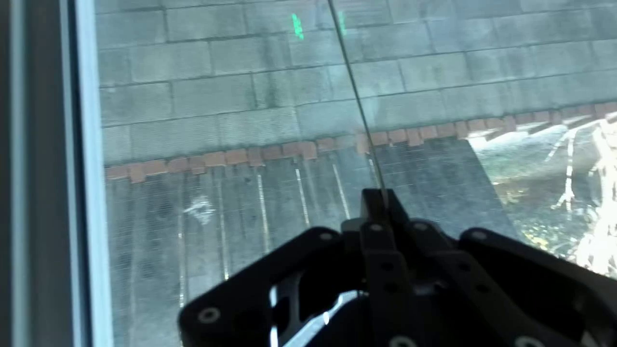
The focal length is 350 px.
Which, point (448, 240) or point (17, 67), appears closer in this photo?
point (448, 240)

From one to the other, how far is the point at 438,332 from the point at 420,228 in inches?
1.89

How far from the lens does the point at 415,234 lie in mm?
122

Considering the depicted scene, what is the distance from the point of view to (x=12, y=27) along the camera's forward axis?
0.237 metres

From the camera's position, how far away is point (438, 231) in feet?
0.415

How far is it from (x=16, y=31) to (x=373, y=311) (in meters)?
0.293

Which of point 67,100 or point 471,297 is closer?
point 471,297

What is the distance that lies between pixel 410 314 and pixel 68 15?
0.311m

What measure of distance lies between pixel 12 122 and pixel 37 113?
0.051 ft

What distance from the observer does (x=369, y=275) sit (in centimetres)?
9.3

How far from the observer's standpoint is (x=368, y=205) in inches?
5.81

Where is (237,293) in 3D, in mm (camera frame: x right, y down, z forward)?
(-19, 31, 92)

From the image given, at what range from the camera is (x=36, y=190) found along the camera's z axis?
0.225 metres

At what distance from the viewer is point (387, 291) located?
0.087m

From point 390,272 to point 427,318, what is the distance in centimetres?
1.4

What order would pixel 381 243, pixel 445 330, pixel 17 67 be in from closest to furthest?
pixel 445 330
pixel 381 243
pixel 17 67

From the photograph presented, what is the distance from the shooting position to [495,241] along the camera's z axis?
11.6 centimetres

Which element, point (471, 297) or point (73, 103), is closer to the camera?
point (471, 297)

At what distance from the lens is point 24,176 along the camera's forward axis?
222 mm

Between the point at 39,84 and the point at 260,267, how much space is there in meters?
0.235

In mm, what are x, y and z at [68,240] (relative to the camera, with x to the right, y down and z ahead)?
(-157, 43, 229)

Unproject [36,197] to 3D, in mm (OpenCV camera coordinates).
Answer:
(-174, 15, 224)

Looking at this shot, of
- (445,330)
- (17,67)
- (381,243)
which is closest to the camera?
(445,330)
